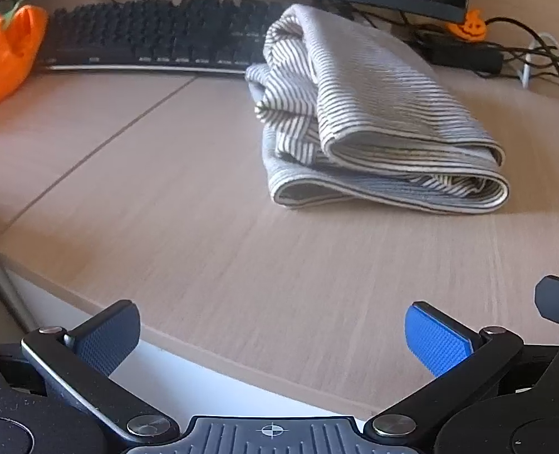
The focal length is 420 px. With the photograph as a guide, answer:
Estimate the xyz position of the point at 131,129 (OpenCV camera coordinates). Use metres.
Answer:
(-0.132, -0.086, 0.349)

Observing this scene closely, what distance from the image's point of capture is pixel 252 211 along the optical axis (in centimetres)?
27.2

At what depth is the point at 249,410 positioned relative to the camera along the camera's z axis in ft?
0.68

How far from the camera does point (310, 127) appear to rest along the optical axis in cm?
26.8

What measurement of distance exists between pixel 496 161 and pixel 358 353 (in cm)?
19.3

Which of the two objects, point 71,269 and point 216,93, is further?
point 216,93

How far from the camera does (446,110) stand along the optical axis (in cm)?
27.9

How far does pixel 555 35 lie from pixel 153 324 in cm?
64.7

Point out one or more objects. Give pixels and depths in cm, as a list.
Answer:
- wooden desk (158, 214): 26.7 cm
- grey striped garment (373, 119): 24.2 cm

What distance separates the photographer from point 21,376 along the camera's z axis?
3.23 inches

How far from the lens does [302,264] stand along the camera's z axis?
9.43 inches

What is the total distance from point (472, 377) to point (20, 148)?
1.271 feet

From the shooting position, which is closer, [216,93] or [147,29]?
[216,93]

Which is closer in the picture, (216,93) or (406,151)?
(406,151)

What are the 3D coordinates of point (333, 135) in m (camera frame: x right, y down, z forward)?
(0.031, -0.053, 0.237)

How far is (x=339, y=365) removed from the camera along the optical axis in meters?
0.19

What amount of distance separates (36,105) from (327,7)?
37.3 cm

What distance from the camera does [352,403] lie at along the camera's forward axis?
17.6 centimetres
